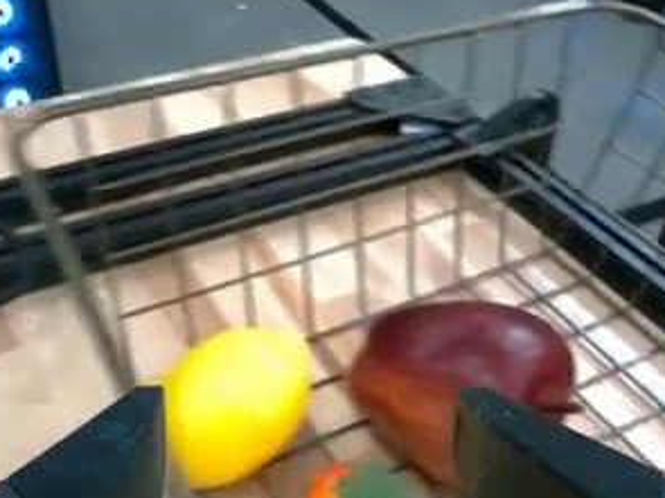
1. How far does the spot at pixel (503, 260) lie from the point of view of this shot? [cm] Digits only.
40
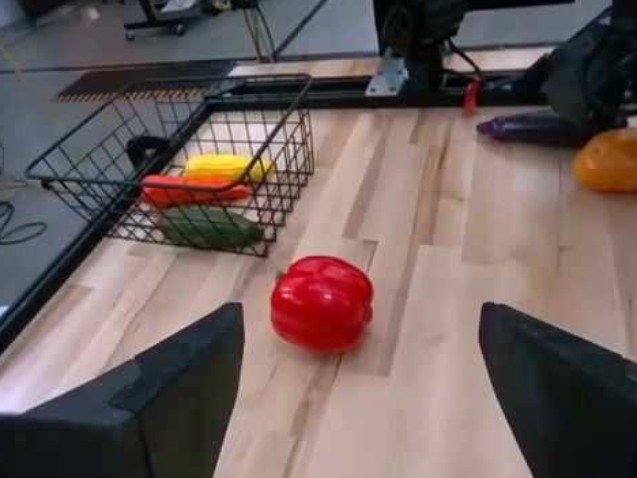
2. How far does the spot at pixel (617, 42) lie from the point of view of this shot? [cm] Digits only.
37
